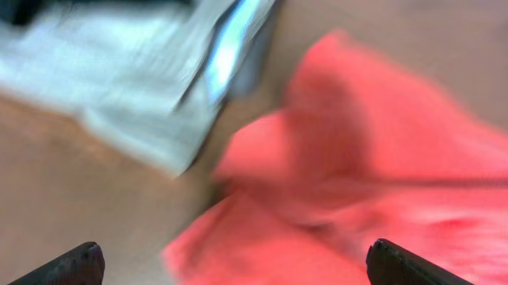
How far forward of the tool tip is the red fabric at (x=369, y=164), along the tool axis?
About 13.8cm, forward only.

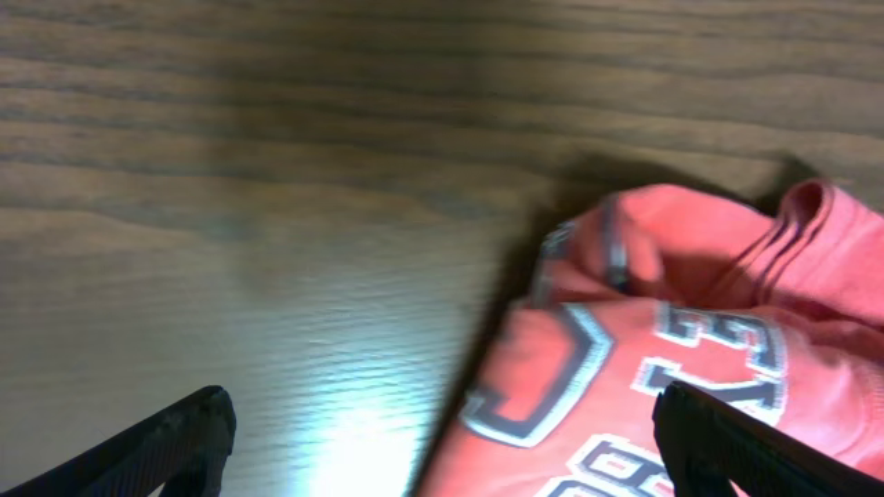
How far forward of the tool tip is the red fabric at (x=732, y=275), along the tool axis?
About 9.1cm, forward only.

